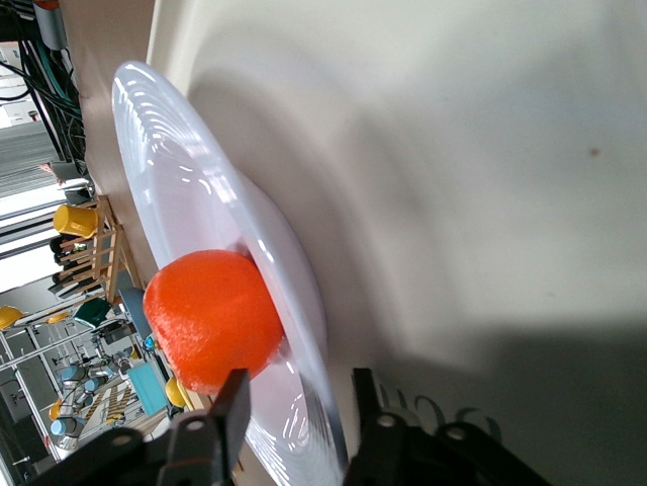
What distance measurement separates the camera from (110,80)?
0.390 metres

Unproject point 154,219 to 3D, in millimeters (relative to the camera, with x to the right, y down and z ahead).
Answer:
(-110, -16, 250)

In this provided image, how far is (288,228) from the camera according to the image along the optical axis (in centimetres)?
16.8

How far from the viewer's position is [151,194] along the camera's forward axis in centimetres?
23.7

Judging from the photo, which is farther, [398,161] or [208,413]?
[208,413]

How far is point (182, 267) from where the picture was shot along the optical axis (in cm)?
18.6

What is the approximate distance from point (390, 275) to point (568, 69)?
0.246ft

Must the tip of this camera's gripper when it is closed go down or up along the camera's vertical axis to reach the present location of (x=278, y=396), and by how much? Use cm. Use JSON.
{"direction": "down", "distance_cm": 2.9}

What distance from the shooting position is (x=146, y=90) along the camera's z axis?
0.154 m

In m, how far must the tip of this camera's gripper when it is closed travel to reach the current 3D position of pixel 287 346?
0.055

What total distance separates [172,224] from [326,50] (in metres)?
0.174

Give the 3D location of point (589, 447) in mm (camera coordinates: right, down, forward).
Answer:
(59, 46, 87)

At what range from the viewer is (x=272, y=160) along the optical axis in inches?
6.31

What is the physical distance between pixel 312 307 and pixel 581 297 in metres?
0.103

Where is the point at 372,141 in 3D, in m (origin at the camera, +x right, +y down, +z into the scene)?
(0.013, -0.028, 0.108)

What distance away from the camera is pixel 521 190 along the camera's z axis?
78 millimetres

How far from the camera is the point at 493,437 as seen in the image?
113 mm

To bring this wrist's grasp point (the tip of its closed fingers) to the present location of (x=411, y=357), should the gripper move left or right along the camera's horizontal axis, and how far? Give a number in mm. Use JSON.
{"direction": "right", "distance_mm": 40}

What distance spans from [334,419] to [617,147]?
0.089 metres

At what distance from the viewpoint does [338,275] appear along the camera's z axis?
152 mm

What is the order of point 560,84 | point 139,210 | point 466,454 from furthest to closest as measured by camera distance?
point 139,210 → point 466,454 → point 560,84

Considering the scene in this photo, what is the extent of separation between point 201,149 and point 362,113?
46mm

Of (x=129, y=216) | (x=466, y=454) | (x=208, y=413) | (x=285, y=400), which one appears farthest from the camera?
(x=129, y=216)

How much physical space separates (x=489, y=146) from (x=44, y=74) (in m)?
0.883

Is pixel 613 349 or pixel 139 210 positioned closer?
pixel 613 349

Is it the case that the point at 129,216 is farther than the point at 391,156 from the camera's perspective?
Yes

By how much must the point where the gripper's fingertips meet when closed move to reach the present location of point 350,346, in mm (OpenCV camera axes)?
(21, -16, 3)
